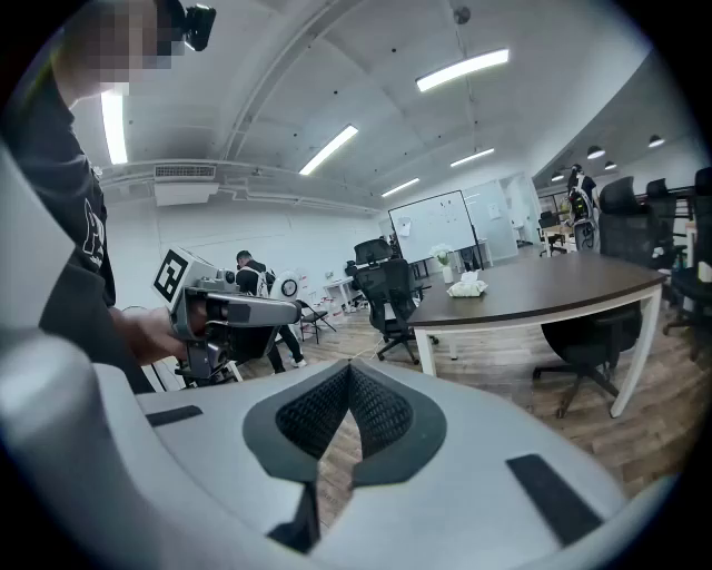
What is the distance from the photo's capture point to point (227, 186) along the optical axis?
7.078 ft

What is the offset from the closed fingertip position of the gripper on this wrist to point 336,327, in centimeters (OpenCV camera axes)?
(-32.4, 88.4, 308.7)

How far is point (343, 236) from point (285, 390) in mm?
5052

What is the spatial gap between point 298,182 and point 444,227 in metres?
3.448

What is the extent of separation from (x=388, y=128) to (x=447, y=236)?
2843 mm

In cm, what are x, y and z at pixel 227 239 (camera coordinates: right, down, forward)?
(-232.1, -73.8, 262.5)

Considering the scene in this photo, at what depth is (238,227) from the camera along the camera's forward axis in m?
2.803

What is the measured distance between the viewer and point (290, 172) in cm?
257.3

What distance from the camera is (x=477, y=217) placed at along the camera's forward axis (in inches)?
170.39

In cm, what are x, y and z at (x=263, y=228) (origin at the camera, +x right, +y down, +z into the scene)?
(-188.9, -107.1, 318.2)

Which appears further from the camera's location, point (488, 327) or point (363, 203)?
point (363, 203)

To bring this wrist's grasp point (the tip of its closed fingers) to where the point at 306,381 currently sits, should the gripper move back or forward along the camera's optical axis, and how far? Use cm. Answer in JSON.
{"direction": "back", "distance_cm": 3.0}

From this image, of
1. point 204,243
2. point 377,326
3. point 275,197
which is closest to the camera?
point 377,326

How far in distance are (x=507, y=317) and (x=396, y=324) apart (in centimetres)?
109.0

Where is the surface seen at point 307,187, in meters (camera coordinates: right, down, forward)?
(-1.156, -2.333, 3.845)

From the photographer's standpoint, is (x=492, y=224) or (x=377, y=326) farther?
(x=492, y=224)

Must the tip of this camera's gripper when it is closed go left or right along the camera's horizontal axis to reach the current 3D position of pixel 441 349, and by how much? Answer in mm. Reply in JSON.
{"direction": "right", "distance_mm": 927}

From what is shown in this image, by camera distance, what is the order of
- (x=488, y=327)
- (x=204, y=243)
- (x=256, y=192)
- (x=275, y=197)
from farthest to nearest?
1. (x=275, y=197)
2. (x=256, y=192)
3. (x=204, y=243)
4. (x=488, y=327)

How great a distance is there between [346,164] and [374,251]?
12.909 ft

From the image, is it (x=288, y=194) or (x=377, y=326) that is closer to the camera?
(x=377, y=326)

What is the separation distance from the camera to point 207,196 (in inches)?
81.69

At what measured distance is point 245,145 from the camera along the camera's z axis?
216.9 centimetres

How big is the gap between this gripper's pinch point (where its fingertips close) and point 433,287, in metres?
1.174

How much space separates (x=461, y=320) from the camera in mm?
580

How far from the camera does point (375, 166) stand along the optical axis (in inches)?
177.30

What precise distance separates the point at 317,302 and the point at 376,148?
411.7 cm

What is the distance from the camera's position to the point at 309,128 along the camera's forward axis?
2391 millimetres
